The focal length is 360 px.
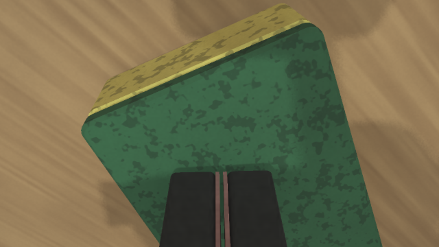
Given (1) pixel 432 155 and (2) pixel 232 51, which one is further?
(1) pixel 432 155

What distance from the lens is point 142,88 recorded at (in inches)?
3.58

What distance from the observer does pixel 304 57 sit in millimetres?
82

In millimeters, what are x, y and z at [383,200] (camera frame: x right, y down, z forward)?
(67, 31, 148)

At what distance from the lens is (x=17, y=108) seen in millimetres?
117

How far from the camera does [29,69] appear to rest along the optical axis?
0.364 feet

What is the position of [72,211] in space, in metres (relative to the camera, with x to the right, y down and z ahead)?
(-0.056, 0.034, 0.138)

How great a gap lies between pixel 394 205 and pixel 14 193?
0.148 m

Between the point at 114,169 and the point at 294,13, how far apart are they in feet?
0.200

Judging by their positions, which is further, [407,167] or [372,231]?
[407,167]

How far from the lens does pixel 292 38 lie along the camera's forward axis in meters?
0.080

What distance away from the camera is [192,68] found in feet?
0.293

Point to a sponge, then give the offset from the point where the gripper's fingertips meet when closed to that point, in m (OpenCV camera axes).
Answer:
(240, 123), offset (0.004, -0.021, -0.008)

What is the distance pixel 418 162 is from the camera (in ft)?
0.459

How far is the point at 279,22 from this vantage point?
9.1 centimetres

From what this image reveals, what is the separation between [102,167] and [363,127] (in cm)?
9.5

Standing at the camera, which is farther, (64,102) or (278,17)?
(64,102)
